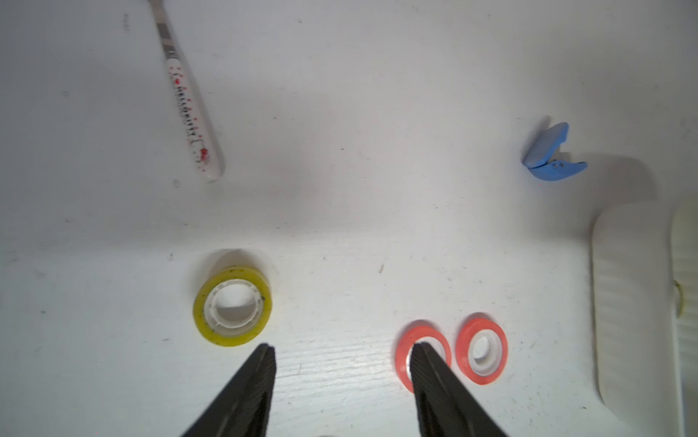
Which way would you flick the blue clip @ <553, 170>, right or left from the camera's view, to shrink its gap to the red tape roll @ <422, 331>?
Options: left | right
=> left
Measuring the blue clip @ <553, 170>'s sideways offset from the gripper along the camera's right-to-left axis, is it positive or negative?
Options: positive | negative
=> negative
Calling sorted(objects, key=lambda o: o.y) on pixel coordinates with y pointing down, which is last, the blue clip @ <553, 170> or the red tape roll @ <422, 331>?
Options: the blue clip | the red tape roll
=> the red tape roll
